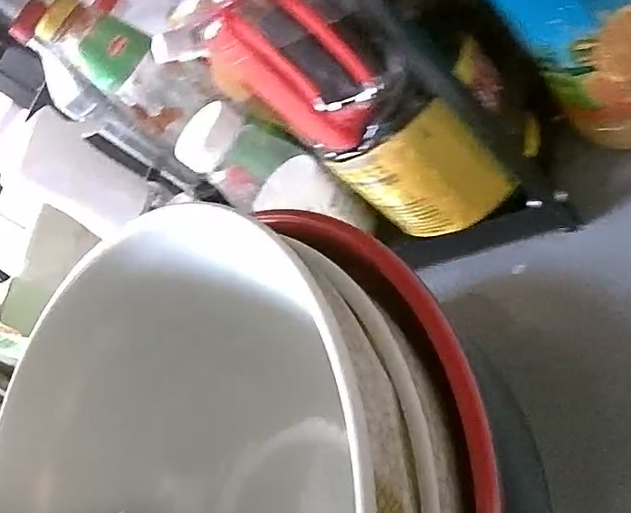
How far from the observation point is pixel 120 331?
0.18 m

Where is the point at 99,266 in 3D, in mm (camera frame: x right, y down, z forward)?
(-57, 1, 172)

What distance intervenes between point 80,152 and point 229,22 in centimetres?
19.5

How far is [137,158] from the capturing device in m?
0.45

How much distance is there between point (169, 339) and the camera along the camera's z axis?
0.18 metres

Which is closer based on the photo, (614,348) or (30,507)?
(30,507)

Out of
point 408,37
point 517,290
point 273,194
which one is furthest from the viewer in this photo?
point 273,194

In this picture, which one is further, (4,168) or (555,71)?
(4,168)

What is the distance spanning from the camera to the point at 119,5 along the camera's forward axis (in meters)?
0.43

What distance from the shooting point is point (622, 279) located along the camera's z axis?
0.969 ft

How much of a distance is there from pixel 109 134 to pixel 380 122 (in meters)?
0.22

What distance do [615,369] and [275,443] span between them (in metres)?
0.17

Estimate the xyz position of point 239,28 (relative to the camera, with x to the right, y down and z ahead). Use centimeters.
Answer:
(-3.6, -9.8, 27.8)

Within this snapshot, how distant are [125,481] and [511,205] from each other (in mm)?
240

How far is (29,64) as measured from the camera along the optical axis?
573 millimetres

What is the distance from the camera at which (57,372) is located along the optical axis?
0.18 metres

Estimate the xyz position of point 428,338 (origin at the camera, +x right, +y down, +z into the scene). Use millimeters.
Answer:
(20, 15, 118)

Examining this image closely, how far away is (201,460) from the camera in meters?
0.20

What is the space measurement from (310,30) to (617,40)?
13.5cm

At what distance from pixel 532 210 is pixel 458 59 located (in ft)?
0.28

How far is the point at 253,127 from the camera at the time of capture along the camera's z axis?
1.249 ft

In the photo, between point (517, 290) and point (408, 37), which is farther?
point (517, 290)

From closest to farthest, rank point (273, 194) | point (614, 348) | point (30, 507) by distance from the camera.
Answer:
point (30, 507)
point (614, 348)
point (273, 194)
